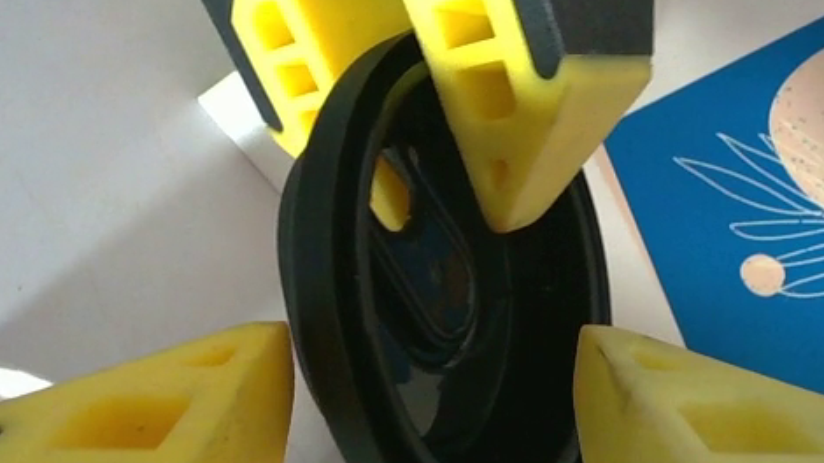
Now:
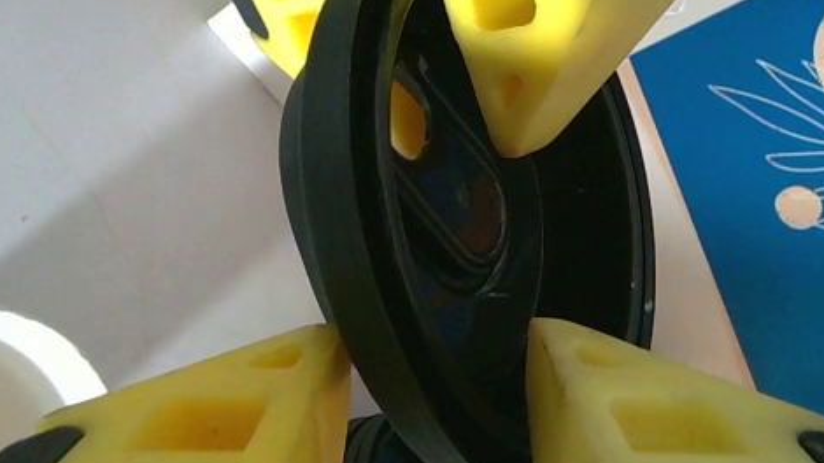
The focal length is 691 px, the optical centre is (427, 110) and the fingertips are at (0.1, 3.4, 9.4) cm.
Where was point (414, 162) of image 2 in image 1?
[396, 233]
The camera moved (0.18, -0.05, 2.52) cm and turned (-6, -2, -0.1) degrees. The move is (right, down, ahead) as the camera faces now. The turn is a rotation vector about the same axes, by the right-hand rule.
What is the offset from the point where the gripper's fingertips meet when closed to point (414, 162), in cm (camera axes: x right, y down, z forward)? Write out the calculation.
In image 1: (396, 233)
Lens distortion: small
With the camera's turn undone = (396, 233) rotated by (6, 2, 0.1) degrees = (420, 159)
Shift in x = 420 - 414 = 6 px, too small to triangulate
Depth by eye ~ 11.5 cm
Right of the camera = (x - centre x) * depth / focal length = (414 - 427) * 11.5 / 691 = -0.2 cm
Down from the camera = (y - centre y) * depth / focal length = (162 - 110) * 11.5 / 691 = 0.9 cm
From the fingertips = (right, down, depth) - fingertips = (-0.2, 0.9, 11.5) - (0.1, 3.4, 9.4) = (-0.3, -2.5, 2.1) cm
Would closing now pinch that exact spot? no
